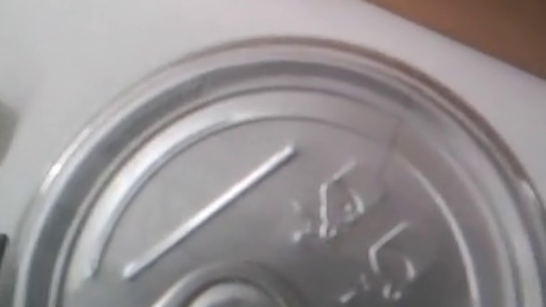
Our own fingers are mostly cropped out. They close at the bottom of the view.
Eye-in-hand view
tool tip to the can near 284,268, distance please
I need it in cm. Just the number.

2.7

